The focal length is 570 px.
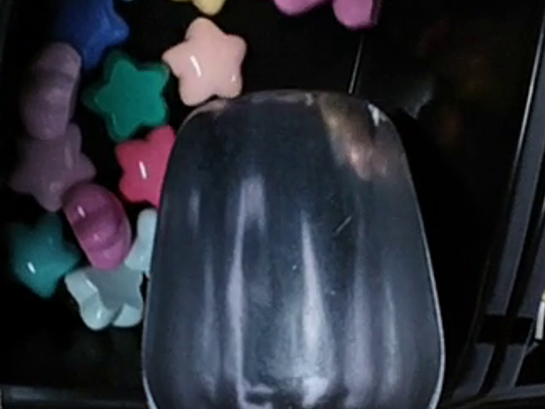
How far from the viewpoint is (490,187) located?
4.66 inches

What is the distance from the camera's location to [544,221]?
0.12m

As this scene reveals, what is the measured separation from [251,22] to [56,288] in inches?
3.66

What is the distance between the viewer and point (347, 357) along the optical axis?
0.309ft

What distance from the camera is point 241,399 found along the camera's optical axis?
0.300ft

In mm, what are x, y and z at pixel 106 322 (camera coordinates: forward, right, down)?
(147, -44, 31)

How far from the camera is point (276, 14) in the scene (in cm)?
16.4

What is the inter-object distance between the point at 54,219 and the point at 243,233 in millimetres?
66

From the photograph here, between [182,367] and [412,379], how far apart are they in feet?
0.14

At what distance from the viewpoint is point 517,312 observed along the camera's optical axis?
0.392ft

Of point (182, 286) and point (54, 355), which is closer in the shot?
point (182, 286)

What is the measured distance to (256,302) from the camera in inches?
3.80

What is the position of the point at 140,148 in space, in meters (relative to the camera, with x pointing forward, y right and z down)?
(0.146, -0.034, -0.014)

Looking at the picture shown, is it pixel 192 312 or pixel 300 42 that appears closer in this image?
pixel 192 312

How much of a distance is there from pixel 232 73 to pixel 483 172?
7.3cm

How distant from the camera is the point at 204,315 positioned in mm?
98

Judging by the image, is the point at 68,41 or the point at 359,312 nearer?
the point at 359,312

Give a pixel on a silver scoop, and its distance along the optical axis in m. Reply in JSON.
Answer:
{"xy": [290, 286], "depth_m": 0.097}
